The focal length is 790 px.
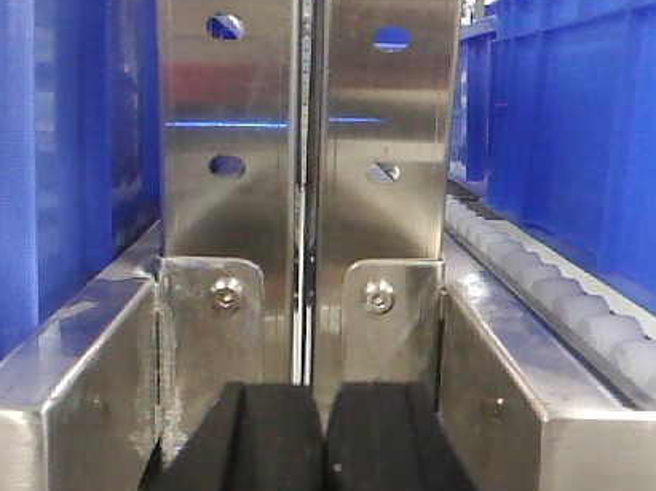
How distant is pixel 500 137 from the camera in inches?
23.02

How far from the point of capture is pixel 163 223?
269mm

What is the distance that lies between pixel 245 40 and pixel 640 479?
0.165m

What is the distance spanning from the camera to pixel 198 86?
0.254 metres

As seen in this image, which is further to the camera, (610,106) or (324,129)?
(610,106)

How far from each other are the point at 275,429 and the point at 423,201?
19.0cm

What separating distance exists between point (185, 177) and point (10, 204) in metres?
0.056

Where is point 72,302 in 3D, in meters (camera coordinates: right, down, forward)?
(-0.089, 0.020, 0.274)

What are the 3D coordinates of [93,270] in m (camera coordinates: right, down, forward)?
(-0.097, 0.010, 0.326)

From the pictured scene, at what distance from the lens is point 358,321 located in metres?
0.286

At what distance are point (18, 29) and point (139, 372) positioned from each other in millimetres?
122

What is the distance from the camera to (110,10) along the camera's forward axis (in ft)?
1.147

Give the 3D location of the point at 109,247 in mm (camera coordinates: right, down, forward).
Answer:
(-96, 1, 344)

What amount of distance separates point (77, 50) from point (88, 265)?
0.088 metres

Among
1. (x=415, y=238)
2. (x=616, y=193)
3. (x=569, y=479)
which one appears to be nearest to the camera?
(x=569, y=479)

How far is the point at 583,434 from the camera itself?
0.658ft

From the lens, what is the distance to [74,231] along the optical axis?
30.1cm

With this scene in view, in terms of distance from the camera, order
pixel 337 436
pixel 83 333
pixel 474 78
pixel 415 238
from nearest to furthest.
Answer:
pixel 337 436 → pixel 83 333 → pixel 415 238 → pixel 474 78

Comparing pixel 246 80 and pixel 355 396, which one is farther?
pixel 246 80

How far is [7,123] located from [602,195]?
277mm

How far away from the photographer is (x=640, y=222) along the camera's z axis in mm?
342

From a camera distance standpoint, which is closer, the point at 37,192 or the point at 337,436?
the point at 337,436

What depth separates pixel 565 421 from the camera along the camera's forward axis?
0.666 feet
